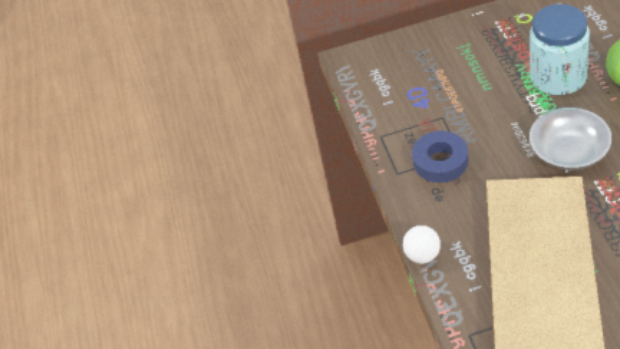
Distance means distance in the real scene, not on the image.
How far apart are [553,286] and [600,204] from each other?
14.8 cm

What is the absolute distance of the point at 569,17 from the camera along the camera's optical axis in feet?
4.291

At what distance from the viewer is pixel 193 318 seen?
1996mm

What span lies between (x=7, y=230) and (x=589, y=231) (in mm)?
1384

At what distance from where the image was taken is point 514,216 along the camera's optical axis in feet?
3.995

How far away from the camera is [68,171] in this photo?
229.3cm

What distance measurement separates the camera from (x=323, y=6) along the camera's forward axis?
1614 mm

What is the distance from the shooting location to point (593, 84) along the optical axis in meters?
1.367

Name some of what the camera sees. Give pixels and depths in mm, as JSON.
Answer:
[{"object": "jar", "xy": [559, 49], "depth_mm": 1299}, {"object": "box", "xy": [543, 273], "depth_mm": 1161}]

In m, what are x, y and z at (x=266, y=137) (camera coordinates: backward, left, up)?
(-2.270, 0.093, 0.080)

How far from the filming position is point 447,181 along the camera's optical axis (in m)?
1.297

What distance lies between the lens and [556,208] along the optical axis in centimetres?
121.5

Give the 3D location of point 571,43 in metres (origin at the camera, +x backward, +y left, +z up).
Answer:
(-1.293, -0.326, 0.162)
